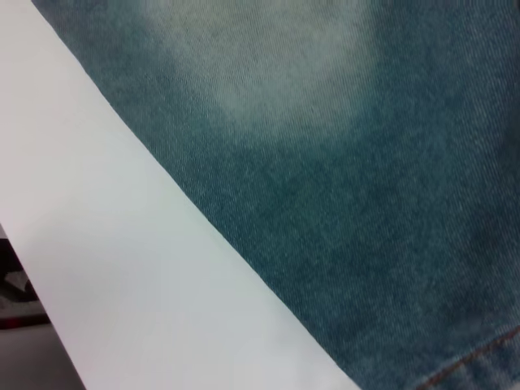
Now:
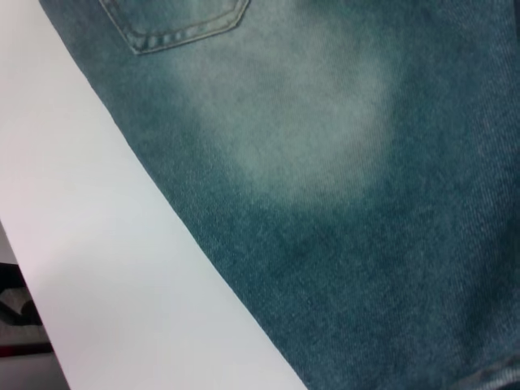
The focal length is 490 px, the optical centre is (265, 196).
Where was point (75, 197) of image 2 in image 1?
[53, 154]
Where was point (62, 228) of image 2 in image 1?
[44, 188]
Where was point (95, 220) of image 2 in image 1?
[76, 177]
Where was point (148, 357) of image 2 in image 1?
[141, 310]
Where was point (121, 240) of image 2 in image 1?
[104, 195]
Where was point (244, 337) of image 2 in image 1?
[237, 282]
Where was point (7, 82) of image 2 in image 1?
out of view
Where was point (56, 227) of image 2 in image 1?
[37, 188]
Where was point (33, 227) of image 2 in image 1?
[14, 190]
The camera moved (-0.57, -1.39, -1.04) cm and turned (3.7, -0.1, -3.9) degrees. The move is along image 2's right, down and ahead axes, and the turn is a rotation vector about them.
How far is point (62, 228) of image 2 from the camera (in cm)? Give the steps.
Match in image 1: (44, 188)
Lens distortion: small
With the camera's turn undone = (44, 188) rotated by (-3.7, 0.1, 3.9) degrees = (45, 205)
Parallax in y = 205 − 228 = -23 px
Pixels from centre = 205 − 196 = 9 px
Depth = (focal length × move down − pixels from centre × move ahead) / parallax = (490 × (-1.39) − 9 × (-1.04)) / (-23) = (-681.1 − (-9.36)) / (-23) = -671.74 / (-23) = 29.2 cm
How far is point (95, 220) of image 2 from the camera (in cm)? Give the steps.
Match in image 1: (76, 177)
Lens distortion: small
With the camera's turn undone = (76, 177) rotated by (-3.7, 0.1, 3.9) degrees = (78, 196)
Parallax in y = 196 − 220 = -24 px
Pixels from centre = 196 − 196 = 0 px
Depth = (focal length × move down − pixels from centre × move ahead) / parallax = (490 × (-1.39) − 0 × (-1.04)) / (-24) = (-681.1 − 0) / (-24) = -681.1 / (-24) = 28.4 cm
